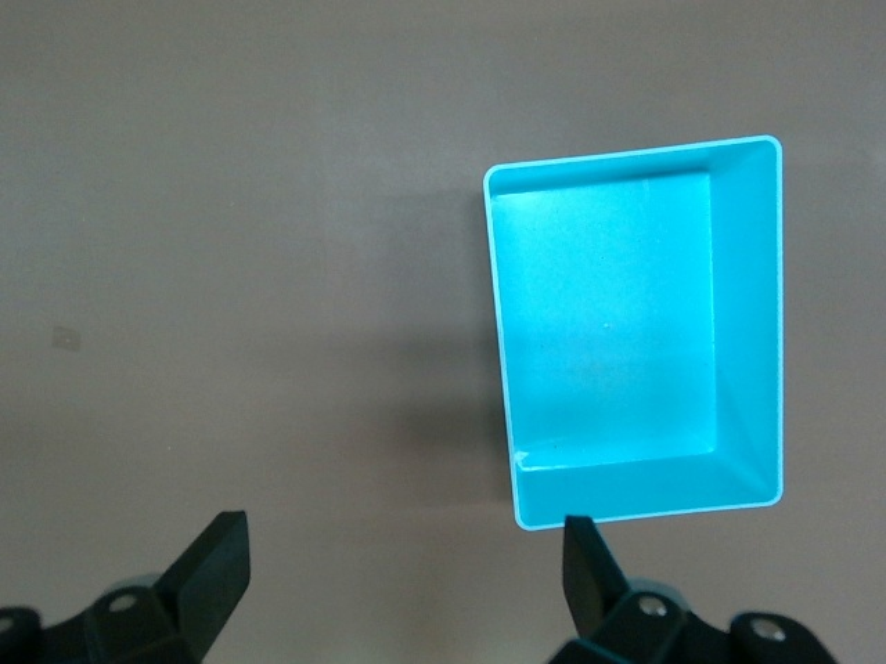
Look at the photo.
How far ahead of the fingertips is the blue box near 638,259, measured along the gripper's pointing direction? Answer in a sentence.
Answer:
Counting only the direction the gripper points, the blue box near 638,259 is ahead of the jaw tips by 15.2in.
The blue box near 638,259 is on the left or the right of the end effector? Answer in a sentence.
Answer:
With the gripper as reference, the blue box near 638,259 sits to the right.
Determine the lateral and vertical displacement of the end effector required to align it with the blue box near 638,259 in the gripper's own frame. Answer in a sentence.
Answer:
The alignment correction needed for the blue box near 638,259 in the gripper's frame is 8.2in to the right and 3.6in up.
